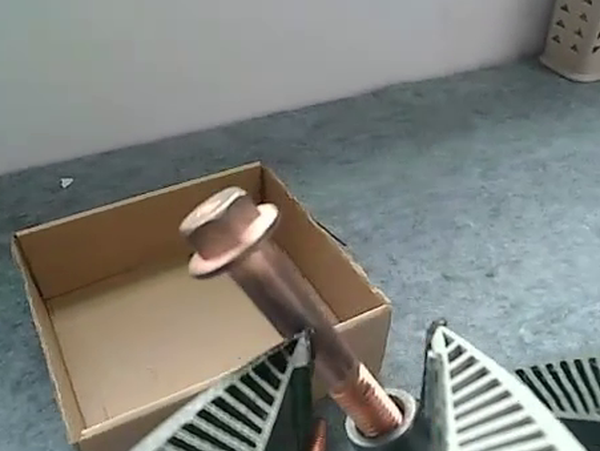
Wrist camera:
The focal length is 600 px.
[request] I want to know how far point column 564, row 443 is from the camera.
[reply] 87 millimeters.
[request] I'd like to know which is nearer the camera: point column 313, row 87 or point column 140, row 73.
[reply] Point column 140, row 73.
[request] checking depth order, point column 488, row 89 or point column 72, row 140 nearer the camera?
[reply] Point column 72, row 140.
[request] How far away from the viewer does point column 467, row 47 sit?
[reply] 602 millimeters.
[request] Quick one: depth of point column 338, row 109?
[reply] 560 millimeters.
